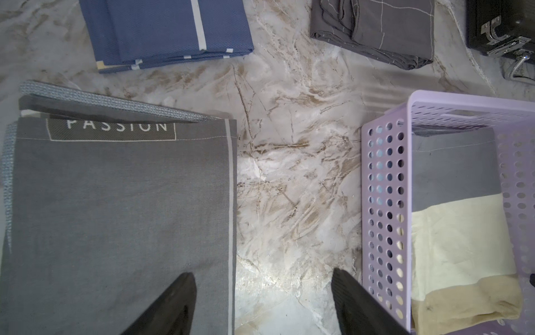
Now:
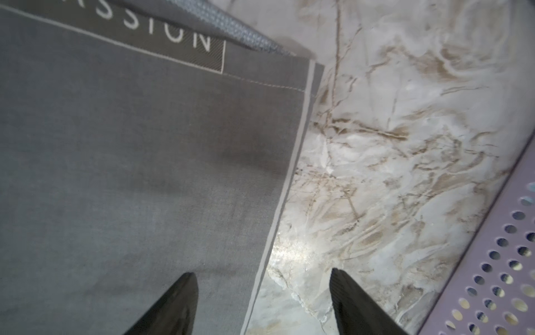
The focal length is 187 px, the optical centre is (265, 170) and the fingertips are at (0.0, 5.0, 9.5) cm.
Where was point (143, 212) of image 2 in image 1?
[141, 236]
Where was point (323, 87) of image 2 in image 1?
[242, 130]
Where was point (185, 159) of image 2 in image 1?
[163, 194]
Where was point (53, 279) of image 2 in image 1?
[86, 301]
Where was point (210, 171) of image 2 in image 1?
[180, 197]
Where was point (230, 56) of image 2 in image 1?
[178, 130]
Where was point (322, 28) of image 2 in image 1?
[231, 99]
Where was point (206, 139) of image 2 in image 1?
[173, 178]
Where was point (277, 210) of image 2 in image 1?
[230, 211]
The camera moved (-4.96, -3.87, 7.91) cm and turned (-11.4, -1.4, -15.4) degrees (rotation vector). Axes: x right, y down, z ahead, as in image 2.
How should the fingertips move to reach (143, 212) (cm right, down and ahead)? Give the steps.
In image 1: (141, 236)
Lens distortion: small
Corrected for the turn = (141, 236) rotated by (11.4, 1.4, 15.4) degrees = (144, 164)
Shift in y = 164 − 212 = -48 px
Pixels from centre = 164 − 170 = -6 px
Depth = (focal length × move down − pixels from centre × move ahead) / shift = (187 × (-3.87) − (-6) × 7.91) / (-48) = (-723.69 − (-47.46)) / (-48) = -676.23 / (-48) = 14.1 cm
Right of the camera ≈ -9.2 cm
Down from the camera ≈ 2.9 cm
Offset = (right, down, depth) − fingertips = (-9.2, 2.9, 14.1) − (0.0, 5.0, 9.5) = (-9.2, -2.1, 4.6) cm
Between the fingers? no
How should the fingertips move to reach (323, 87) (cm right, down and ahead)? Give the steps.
In image 1: (242, 130)
Lens distortion: small
Corrected for the turn = (242, 130) rotated by (11.4, 1.4, 15.4) degrees = (263, 85)
Shift in x = 263 − 323 = -60 px
Pixels from centre = 263 − 265 = -2 px
Depth = (focal length × move right − pixels from centre × move ahead) / shift = (187 × (-4.96) − (-2) × 7.91) / (-60) = (-927.52 − (-15.82)) / (-60) = -911.7 / (-60) = 15.2 cm
Right of the camera ≈ 4.7 cm
Down from the camera ≈ -6.3 cm
Offset = (right, down, depth) − fingertips = (4.7, -6.3, 15.2) − (0.0, 5.0, 9.5) = (4.7, -11.3, 5.7) cm
Between the fingers? no
